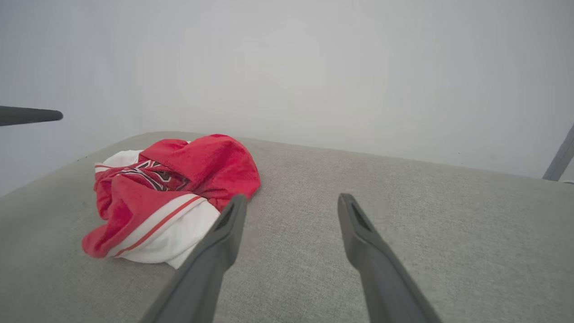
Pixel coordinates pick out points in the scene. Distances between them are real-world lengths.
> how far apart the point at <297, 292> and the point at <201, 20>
about 68.7 cm
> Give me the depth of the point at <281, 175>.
about 34.1 cm
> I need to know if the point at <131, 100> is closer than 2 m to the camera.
yes
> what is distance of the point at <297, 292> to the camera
about 17.9 cm
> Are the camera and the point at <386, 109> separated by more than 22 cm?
yes
